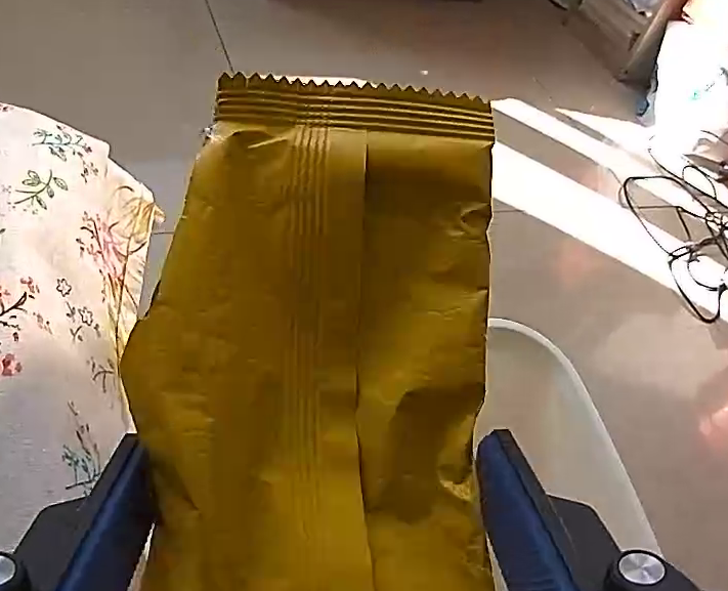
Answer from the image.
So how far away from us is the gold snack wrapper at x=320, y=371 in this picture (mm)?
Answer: Estimated at 108 mm.
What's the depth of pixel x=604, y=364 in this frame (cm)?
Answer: Its depth is about 70.0 cm.
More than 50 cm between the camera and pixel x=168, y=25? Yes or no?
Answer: yes
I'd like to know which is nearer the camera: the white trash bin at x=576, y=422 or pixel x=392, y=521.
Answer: The closer one is pixel x=392, y=521.
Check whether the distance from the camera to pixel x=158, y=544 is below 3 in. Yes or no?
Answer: no
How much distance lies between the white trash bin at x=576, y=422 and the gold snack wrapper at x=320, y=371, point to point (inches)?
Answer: Looks like 9.2 in.
